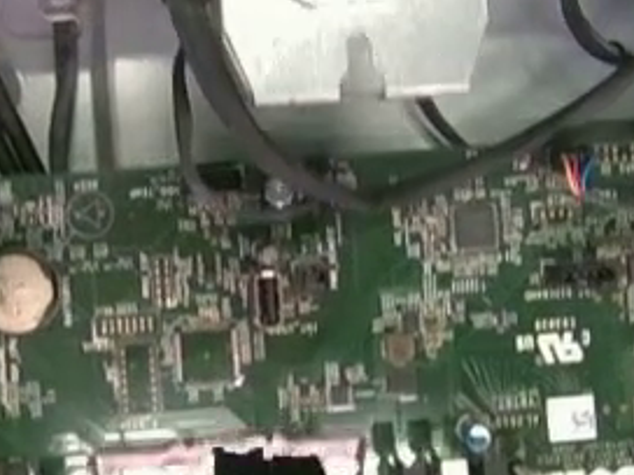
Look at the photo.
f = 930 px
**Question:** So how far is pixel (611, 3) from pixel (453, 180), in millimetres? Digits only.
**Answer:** 78

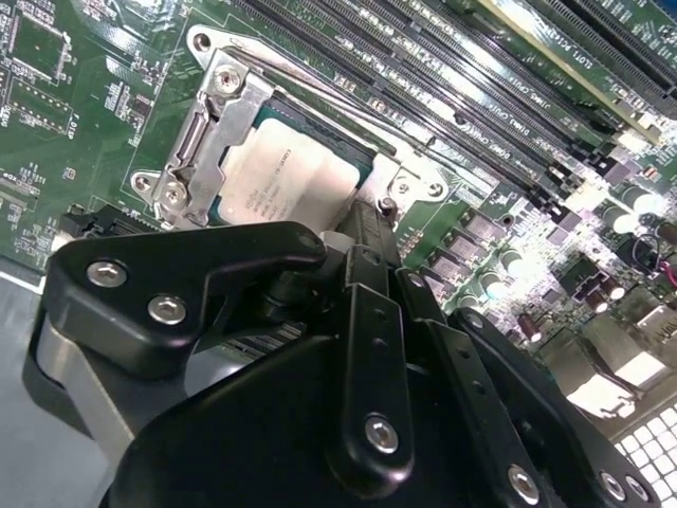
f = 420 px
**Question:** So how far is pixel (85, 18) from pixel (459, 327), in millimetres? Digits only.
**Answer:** 150

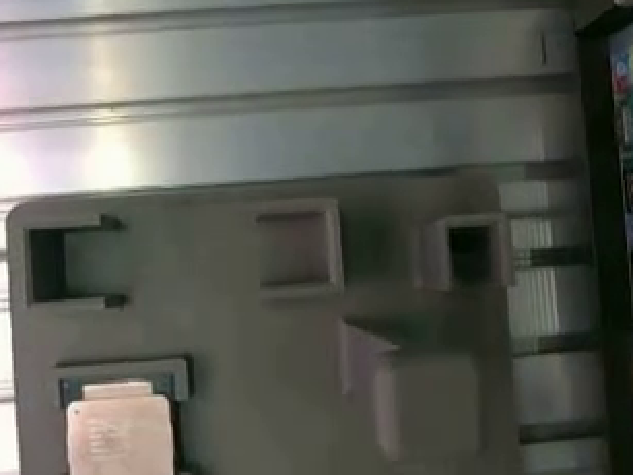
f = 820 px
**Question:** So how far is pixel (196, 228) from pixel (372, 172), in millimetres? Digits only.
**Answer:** 82

